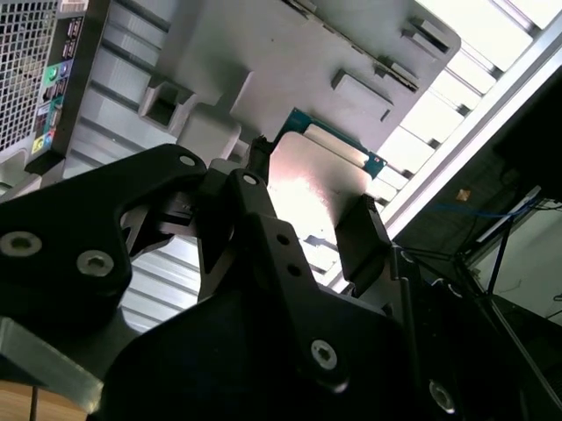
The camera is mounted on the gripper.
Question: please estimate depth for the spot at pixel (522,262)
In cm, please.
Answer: About 131.8 cm.

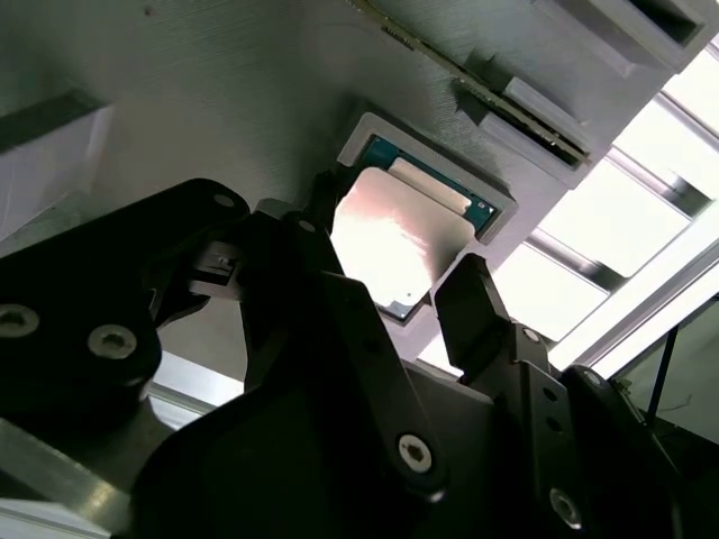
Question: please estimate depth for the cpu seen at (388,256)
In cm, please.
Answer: About 14.7 cm.

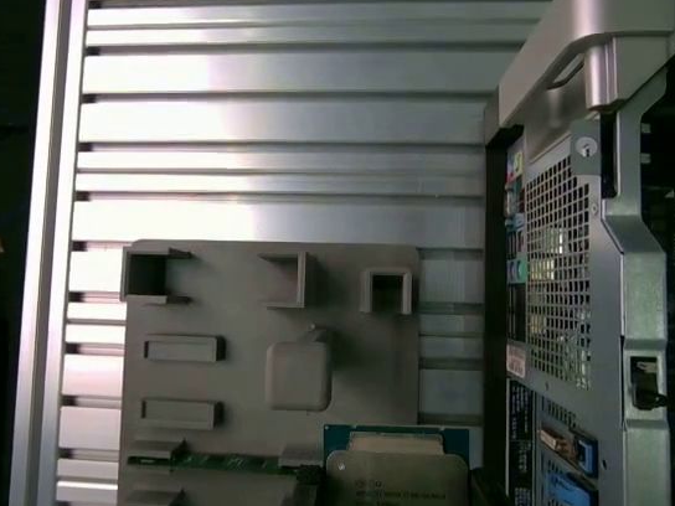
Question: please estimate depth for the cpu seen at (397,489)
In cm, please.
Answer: About 13.2 cm.

